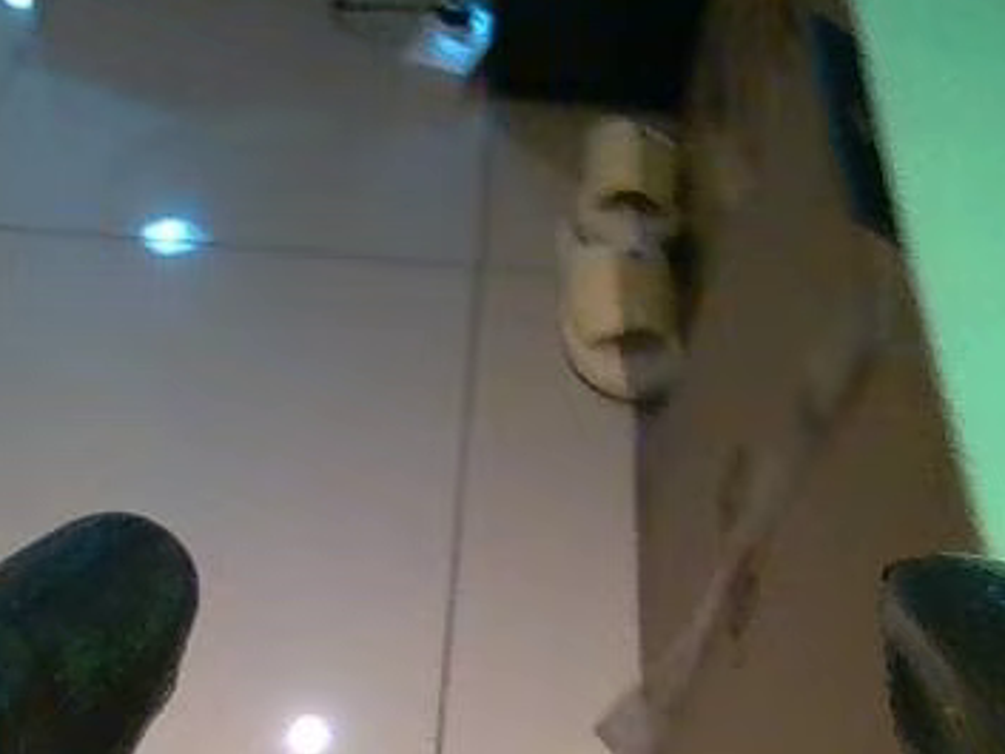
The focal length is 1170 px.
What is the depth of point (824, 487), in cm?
48.5
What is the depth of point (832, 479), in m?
0.473
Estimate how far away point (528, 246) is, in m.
1.103
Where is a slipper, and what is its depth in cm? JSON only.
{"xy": [624, 288], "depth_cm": 99.9}
